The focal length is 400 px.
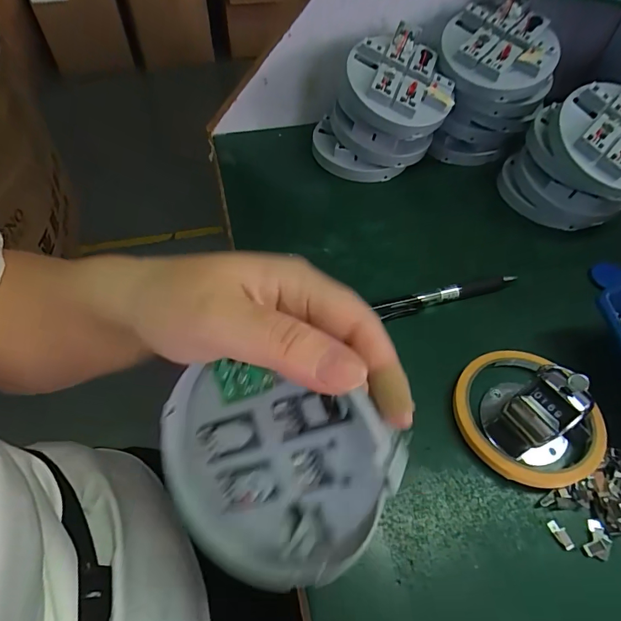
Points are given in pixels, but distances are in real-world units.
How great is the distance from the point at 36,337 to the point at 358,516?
201 millimetres

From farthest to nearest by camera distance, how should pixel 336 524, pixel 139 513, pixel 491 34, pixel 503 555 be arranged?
pixel 491 34
pixel 139 513
pixel 503 555
pixel 336 524

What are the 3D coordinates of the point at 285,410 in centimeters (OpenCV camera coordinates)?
(-1.1, 4.5, 17.8)

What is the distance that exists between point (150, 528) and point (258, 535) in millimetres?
163

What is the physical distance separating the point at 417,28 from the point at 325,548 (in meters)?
0.42

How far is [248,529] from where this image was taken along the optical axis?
0.604 ft

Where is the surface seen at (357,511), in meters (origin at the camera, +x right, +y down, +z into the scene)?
(0.020, 0.086, 0.171)

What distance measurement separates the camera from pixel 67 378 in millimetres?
277

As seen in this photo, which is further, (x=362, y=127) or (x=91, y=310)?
(x=362, y=127)

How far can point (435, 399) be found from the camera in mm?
272

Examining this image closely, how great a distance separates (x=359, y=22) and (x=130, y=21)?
6.770 feet

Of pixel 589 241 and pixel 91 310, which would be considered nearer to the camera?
pixel 91 310

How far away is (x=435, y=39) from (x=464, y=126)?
0.08 metres

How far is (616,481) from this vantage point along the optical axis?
24.1cm

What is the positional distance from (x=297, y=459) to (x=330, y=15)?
40.8cm

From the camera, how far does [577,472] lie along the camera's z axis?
0.24 meters

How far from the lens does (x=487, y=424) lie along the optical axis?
272 millimetres

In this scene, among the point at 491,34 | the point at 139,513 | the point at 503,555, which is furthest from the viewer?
the point at 491,34

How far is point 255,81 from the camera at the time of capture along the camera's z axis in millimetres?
388

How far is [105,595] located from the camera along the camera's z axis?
0.24 metres

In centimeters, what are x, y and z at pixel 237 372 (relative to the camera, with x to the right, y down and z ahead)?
(-3.3, 2.8, 18.1)

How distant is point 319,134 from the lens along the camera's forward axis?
420mm
